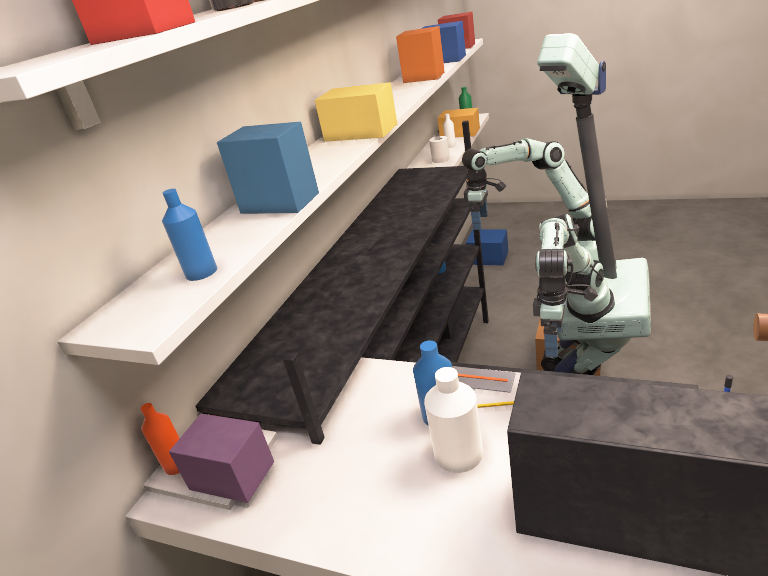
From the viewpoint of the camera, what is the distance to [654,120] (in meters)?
4.051

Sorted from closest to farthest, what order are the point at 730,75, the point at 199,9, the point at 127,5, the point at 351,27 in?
the point at 127,5 → the point at 199,9 → the point at 351,27 → the point at 730,75

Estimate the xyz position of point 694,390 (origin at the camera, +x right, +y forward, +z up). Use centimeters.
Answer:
(56.8, 103.1, -18.8)

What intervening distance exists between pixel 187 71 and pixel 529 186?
3.555 m

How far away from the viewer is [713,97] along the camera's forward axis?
384.7 centimetres

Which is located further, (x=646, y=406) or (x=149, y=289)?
(x=149, y=289)

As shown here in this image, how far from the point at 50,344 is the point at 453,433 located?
0.898 metres

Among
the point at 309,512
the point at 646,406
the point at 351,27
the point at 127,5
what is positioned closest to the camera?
the point at 646,406

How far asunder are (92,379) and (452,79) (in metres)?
3.291

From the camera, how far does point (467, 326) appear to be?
2.968 m

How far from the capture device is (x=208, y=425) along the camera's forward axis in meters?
1.401

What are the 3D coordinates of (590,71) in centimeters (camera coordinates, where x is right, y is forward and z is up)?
(58.8, 160.3, 61.6)

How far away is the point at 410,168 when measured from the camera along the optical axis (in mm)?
3009

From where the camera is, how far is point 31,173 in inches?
45.41

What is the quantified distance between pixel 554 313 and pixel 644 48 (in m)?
3.315

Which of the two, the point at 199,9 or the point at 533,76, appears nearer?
the point at 199,9

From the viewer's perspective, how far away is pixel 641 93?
13.075 ft

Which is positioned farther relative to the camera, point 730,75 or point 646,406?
point 730,75

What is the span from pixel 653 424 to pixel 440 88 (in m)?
3.090

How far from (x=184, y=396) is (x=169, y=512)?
31.8 centimetres

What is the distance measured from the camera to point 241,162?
157.4 cm

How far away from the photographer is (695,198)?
4.243m

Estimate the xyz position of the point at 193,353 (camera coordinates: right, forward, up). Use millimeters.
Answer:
(-547, 1617, -188)
